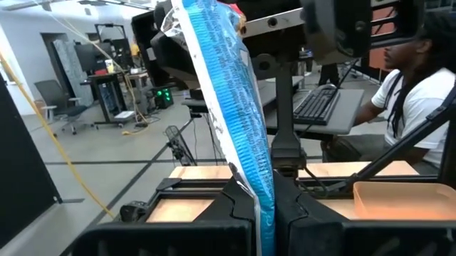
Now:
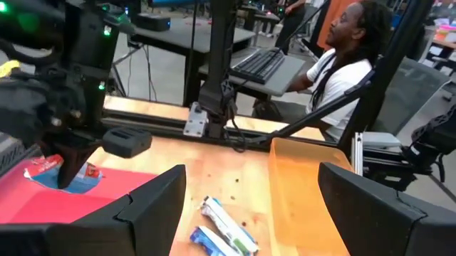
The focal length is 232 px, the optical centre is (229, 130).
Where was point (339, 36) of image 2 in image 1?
[400, 57]
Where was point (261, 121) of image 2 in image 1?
[334, 166]
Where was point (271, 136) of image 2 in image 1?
[350, 180]
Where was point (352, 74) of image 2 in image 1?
[428, 90]
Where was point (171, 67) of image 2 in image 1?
hidden
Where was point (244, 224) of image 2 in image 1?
out of view
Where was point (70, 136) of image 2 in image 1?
moved
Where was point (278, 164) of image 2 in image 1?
[369, 212]
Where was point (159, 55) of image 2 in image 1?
hidden
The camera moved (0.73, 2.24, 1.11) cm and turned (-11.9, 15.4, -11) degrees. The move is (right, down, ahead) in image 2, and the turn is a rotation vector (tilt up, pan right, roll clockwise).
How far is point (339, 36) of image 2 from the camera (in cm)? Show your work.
In image 1: (400, 57)
Lens distortion: small
Without the rotation = (400, 57) rotated by (11.9, -15.4, 11) degrees = (340, 43)
Shift in y = 43 - 36 = 7 px, too small to triangulate
Depth by eye ≈ 111.7 cm
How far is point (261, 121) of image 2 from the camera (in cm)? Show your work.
In image 1: (334, 166)
Lens distortion: small
Without the rotation = (334, 166) rotated by (11.9, -15.4, 11) degrees = (261, 129)
Shift in y = 129 - 121 = 8 px, too small to triangulate
Depth by eye ≈ 77.6 cm
